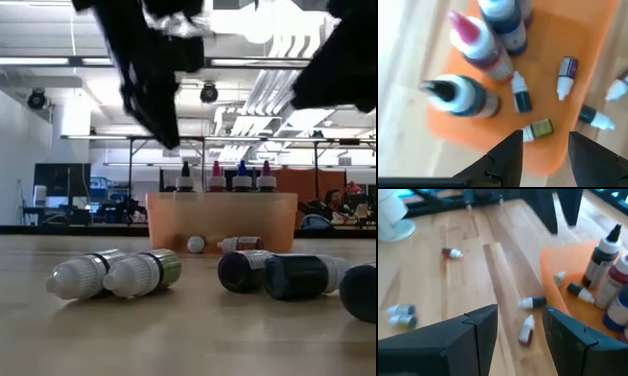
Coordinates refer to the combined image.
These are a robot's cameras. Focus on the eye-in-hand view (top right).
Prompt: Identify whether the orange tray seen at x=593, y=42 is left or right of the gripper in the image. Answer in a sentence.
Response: Compared with the jaws, the orange tray seen at x=593, y=42 is off to the right.

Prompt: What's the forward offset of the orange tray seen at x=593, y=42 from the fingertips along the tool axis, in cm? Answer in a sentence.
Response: The along-axis distance from the fingertips to the orange tray seen at x=593, y=42 works out to 15.1 centimeters.

